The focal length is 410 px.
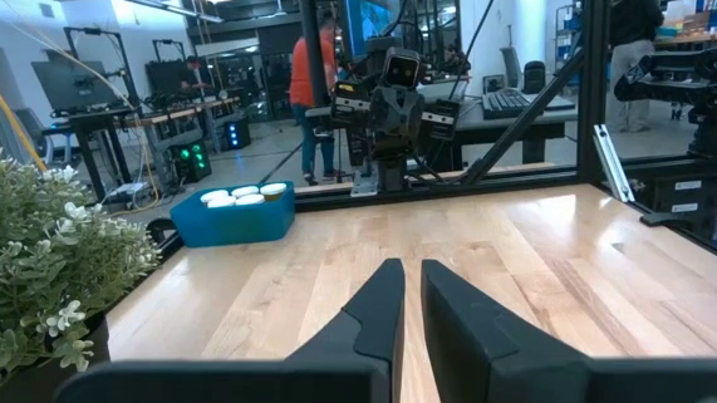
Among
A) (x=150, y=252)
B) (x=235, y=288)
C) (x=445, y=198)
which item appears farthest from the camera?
(x=445, y=198)

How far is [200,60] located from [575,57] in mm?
4407

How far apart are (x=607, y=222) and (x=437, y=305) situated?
0.58 m

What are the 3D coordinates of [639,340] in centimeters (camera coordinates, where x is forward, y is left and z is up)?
(33.1, -23.9, -11.9)

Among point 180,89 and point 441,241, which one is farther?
point 180,89

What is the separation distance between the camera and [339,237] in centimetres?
63.4

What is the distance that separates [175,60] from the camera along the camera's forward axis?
4.29 m

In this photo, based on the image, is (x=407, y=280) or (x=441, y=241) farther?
(x=441, y=241)

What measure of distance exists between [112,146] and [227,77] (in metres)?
1.33

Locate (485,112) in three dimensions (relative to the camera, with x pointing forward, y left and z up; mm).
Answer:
(1132, -357, 251)

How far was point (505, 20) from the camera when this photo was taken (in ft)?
12.51

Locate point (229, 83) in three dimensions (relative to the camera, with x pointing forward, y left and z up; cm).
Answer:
(444.9, 138.9, 126.9)

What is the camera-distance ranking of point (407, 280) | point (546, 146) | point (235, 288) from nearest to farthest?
1. point (407, 280)
2. point (235, 288)
3. point (546, 146)

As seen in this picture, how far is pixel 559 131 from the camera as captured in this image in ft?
3.40

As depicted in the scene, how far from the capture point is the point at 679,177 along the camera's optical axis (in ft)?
2.27

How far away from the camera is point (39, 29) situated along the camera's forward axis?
13.050 feet

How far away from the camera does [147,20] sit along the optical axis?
4170mm

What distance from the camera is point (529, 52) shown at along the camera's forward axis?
12.472 ft

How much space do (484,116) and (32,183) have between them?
3.440ft

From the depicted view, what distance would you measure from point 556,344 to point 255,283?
0.50 m

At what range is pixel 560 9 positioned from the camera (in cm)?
357.5

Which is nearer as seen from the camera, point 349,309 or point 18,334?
point 349,309

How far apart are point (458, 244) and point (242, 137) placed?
14.020ft
